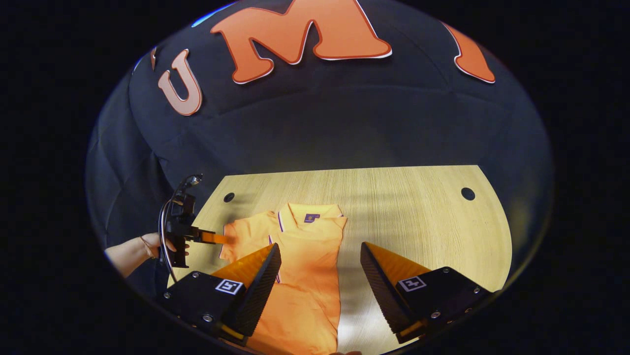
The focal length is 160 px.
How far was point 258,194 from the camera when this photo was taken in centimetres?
54.0

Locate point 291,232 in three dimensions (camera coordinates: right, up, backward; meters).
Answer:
(-0.061, -0.145, -0.375)

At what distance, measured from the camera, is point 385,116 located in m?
0.320

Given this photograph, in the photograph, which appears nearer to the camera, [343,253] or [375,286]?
[375,286]

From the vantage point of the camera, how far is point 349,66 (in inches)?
9.17

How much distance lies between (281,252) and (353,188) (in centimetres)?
28.2

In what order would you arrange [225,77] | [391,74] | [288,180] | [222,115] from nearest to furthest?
[391,74] → [225,77] → [222,115] → [288,180]

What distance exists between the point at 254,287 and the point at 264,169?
0.573 m

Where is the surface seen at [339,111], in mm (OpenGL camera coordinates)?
(57, 188, -338)

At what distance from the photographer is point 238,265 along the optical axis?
9.6cm

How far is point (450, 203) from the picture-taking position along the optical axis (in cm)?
31.0

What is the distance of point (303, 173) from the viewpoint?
570 millimetres

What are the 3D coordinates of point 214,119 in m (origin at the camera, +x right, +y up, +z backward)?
(-0.331, 0.230, -0.401)

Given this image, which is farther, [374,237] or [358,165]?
[358,165]

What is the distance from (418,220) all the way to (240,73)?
0.588 meters

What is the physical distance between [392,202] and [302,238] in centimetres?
25.1

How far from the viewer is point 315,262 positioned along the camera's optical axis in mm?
305

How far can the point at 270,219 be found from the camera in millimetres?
419

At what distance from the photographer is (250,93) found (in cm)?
32.0

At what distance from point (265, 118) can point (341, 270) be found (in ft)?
1.518

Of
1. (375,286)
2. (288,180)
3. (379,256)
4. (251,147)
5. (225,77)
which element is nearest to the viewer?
(375,286)

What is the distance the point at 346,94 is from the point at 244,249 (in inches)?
19.79

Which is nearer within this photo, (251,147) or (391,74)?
(391,74)
